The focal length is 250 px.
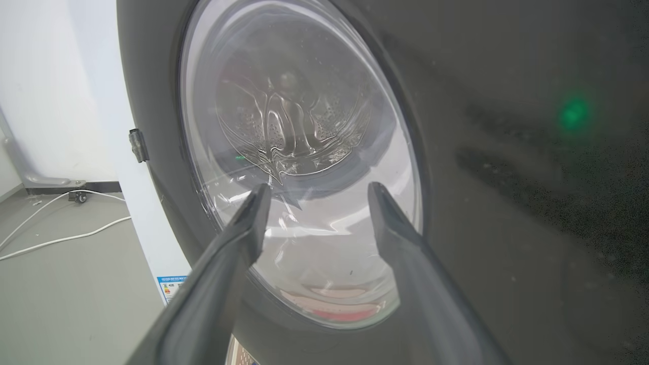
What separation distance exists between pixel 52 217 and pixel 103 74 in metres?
0.915

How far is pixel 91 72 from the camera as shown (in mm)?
317

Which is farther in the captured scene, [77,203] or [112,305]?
[77,203]

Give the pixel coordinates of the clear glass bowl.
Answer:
(298, 151)

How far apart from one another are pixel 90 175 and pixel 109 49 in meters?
0.922

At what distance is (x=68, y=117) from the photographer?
833 mm

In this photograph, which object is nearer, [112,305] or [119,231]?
[112,305]

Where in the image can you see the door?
(507, 203)

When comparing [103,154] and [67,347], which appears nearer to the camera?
[67,347]

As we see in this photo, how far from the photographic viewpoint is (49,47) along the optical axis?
721 millimetres

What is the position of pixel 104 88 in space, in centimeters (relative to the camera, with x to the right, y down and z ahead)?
(-29.9, -11.8, 32.8)

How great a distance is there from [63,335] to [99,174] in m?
0.644

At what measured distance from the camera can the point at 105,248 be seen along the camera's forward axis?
2.463 ft

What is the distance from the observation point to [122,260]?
0.714m

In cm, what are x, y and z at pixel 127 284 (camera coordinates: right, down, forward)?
(-52.7, 29.7, 64.8)

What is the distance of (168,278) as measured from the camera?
511mm

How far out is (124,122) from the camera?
0.351 metres

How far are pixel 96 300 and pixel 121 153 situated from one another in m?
0.497

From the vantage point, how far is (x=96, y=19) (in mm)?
290
